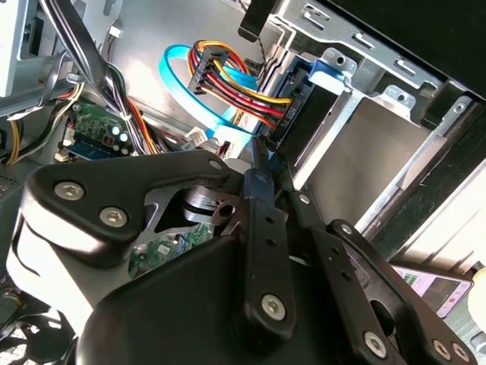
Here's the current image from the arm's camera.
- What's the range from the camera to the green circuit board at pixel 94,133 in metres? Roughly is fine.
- 0.30 m
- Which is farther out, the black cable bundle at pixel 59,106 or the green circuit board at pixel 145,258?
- the green circuit board
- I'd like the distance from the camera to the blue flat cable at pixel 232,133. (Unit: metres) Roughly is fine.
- 0.16 m
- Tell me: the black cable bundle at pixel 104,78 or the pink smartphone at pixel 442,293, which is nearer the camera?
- the black cable bundle
